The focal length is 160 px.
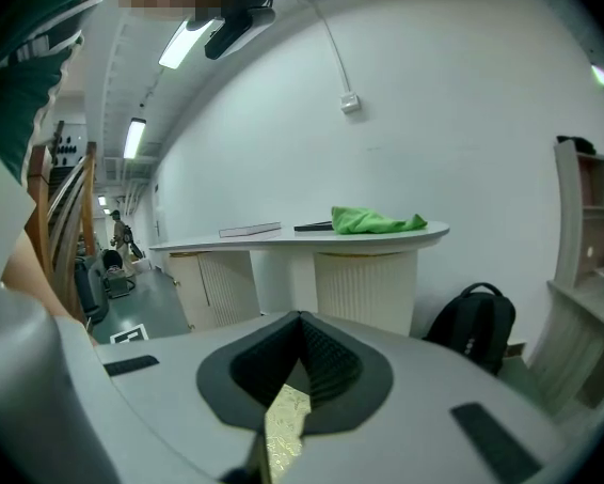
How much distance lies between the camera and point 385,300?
0.316 meters

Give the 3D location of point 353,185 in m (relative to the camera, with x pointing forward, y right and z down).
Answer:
(0.697, 0.238, -0.258)

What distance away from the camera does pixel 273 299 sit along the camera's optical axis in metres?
1.131

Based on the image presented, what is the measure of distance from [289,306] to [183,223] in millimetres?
1782

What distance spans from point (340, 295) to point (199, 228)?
172.4cm

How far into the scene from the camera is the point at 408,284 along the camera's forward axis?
1.050ft

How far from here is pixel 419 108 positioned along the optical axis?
469 mm

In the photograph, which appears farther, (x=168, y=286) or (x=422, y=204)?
(x=168, y=286)

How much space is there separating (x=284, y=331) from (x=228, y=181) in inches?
52.04

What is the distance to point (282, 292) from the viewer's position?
3.508ft

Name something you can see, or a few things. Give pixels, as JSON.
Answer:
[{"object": "seat", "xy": [283, 424]}, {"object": "black backpack", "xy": [478, 324]}]

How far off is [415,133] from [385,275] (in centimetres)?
63.2

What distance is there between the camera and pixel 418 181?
0.550 meters

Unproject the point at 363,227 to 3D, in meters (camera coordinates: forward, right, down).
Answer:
(0.275, 0.109, -0.026)

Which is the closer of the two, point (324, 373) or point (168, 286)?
point (324, 373)

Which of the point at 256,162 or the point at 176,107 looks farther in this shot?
the point at 176,107

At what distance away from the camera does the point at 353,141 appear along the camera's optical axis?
0.652 m

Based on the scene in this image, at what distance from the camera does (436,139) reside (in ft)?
1.546
